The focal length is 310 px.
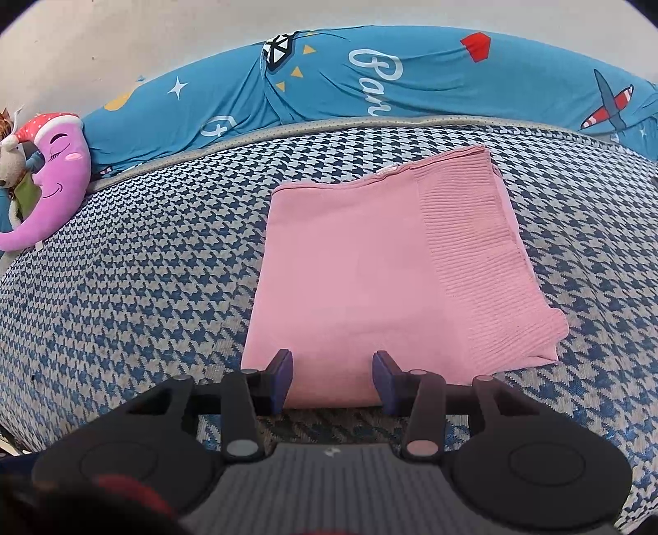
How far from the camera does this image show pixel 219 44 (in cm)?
43.0

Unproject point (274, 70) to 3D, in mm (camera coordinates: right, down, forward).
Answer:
(-94, -349, 402)

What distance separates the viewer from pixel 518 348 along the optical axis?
15.8 centimetres

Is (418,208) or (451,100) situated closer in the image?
(418,208)

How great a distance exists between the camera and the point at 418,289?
201 millimetres

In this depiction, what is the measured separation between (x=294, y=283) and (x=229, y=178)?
9.29 inches

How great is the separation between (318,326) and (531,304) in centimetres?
14.6

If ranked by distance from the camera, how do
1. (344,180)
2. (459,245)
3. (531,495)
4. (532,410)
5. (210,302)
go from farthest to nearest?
(344,180), (210,302), (459,245), (532,410), (531,495)

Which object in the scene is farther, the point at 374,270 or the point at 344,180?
the point at 344,180

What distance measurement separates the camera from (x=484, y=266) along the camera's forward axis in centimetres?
19.6

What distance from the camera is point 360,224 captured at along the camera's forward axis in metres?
0.258

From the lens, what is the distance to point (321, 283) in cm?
23.0

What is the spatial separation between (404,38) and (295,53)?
0.581 ft

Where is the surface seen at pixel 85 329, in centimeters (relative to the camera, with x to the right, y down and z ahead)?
(-27.1, 4.9, 25.0)

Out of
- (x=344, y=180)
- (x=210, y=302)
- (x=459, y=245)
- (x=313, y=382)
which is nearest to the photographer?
(x=313, y=382)

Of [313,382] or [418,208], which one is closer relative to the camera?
[313,382]

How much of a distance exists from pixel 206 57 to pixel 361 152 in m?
0.418

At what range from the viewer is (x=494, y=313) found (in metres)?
0.175

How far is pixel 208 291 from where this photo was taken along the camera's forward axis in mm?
261

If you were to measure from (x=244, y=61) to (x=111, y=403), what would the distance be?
0.521 m

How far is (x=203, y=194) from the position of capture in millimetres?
369

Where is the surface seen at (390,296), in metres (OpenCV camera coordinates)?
(0.040, 0.008, 0.205)

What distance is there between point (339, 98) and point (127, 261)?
39.4 centimetres
